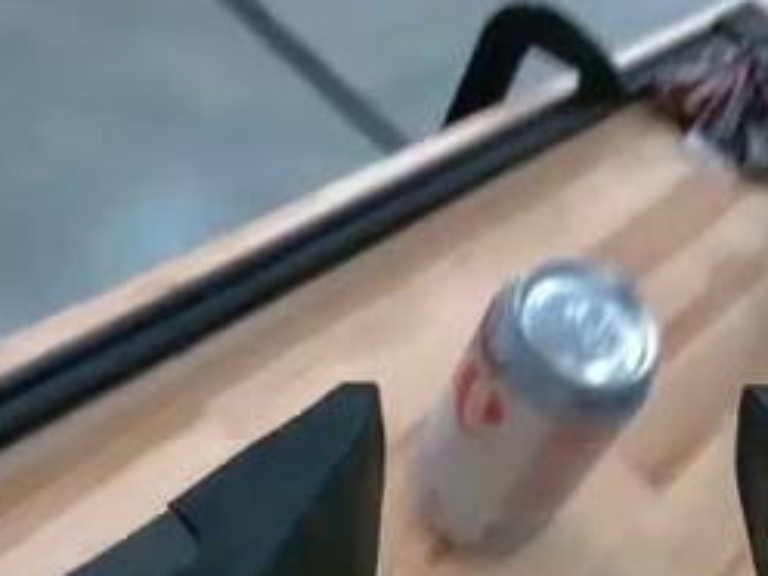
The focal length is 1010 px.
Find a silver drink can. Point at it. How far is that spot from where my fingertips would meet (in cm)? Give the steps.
Where the fingertips would meet: at (573, 438), depth ~ 11.0 cm
Silver drink can: at (552, 376), depth ~ 33.7 cm
Forward = object depth - fingertip depth = 33.7 - 11.0 = 22.7 cm
Right of the fingertips ~ 1.4 cm
Down from the fingertips ~ 1.9 cm
Straight-line distance = sqrt(forward**2 + right**2 + down**2) = sqrt(22.7**2 + 1.4**2 + 1.9**2) = 22.8 cm
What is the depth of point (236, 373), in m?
0.438
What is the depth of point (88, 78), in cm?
175.4
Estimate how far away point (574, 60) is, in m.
0.624
